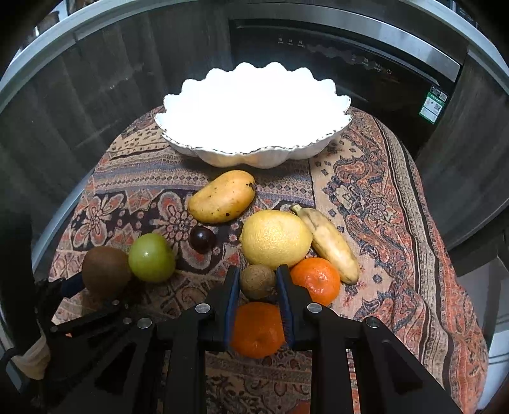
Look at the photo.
Jaw opening for the mango in cm? Roughly is fine. Tell me briefly.
The mango: about 5cm.
For this image, determine the depth of the white scalloped bowl. Give it in cm. Roughly is fine. Tell me briefly.
About 18cm from the camera.
If you stretched a string from the small brown round fruit @ x=258, y=280 straight to the mango @ x=223, y=196, how long would it be in cm? Roughly is fine. Tell me briefly.
It's about 11cm.
How far from the camera would you say the small brown round fruit is in cm? Roughly is fine. Tell me briefly.
About 11cm from the camera.
wondering how long the mango is
Give it in cm. Roughly is fine. Tell me briefly.
I'd guess 7cm.
